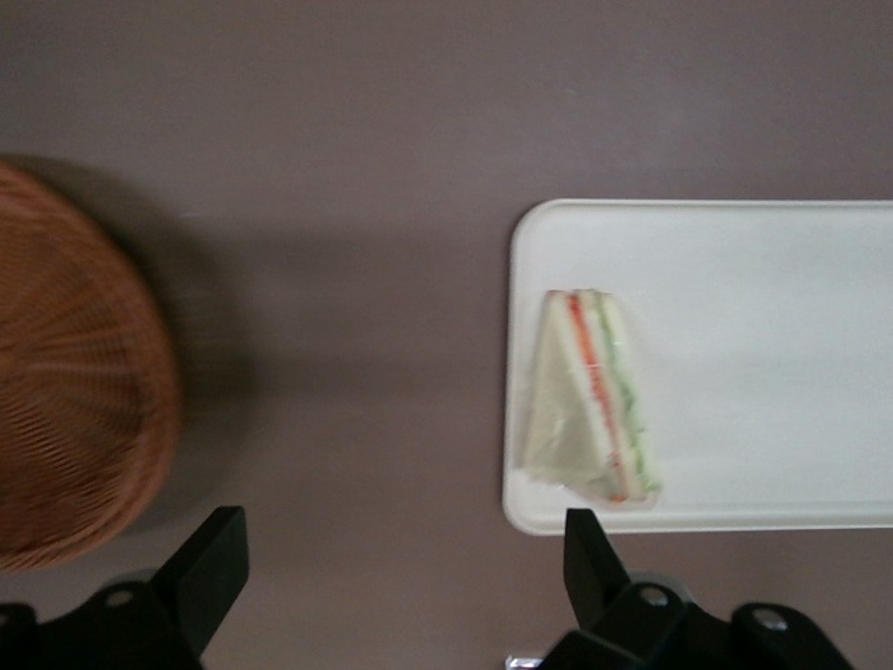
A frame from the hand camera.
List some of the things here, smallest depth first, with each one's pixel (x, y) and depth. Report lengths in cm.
1. wrapped sandwich: [586, 432], 35.6 cm
2. brown wicker basket: [91, 399], 39.2 cm
3. white tray: [761, 334], 40.7 cm

